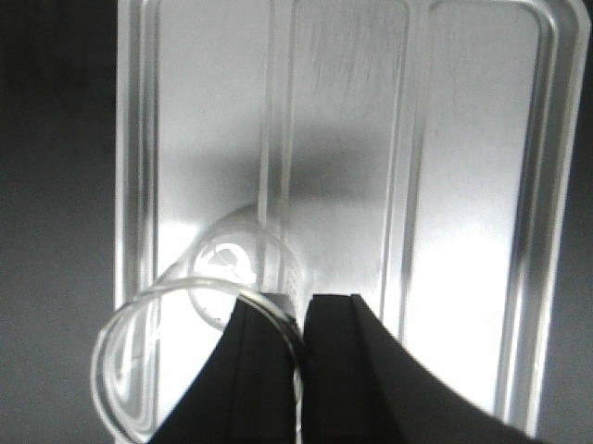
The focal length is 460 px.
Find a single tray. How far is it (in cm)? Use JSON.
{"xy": [463, 185], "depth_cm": 15.7}
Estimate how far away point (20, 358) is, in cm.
17.1
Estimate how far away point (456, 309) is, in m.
0.162
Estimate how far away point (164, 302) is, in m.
0.162
